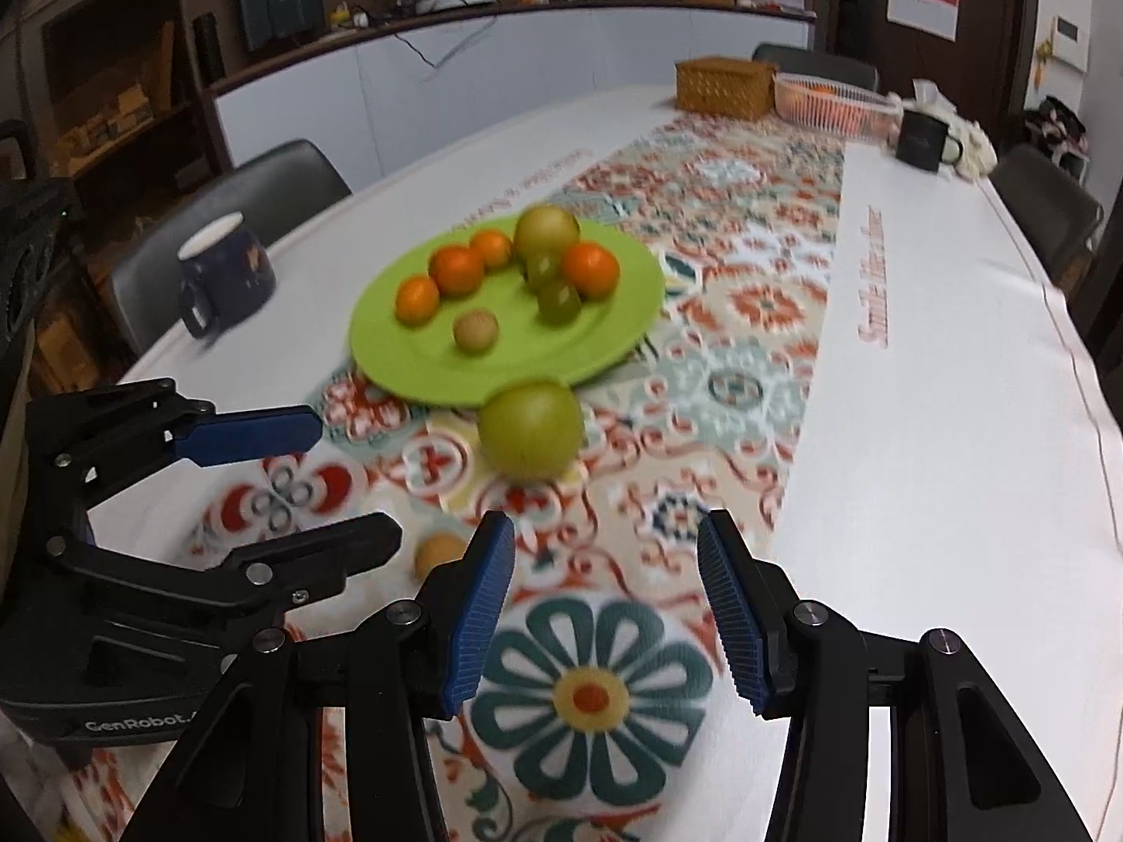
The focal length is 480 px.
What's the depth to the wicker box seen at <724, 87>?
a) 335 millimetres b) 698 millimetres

b

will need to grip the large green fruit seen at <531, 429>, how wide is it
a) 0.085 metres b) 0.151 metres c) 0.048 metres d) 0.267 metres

c

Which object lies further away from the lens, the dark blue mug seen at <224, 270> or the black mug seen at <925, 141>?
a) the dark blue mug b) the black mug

b

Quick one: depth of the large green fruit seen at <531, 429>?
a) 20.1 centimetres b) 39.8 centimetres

a

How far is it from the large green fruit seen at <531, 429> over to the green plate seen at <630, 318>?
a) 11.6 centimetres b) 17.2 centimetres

a

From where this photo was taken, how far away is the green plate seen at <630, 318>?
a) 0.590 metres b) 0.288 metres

b

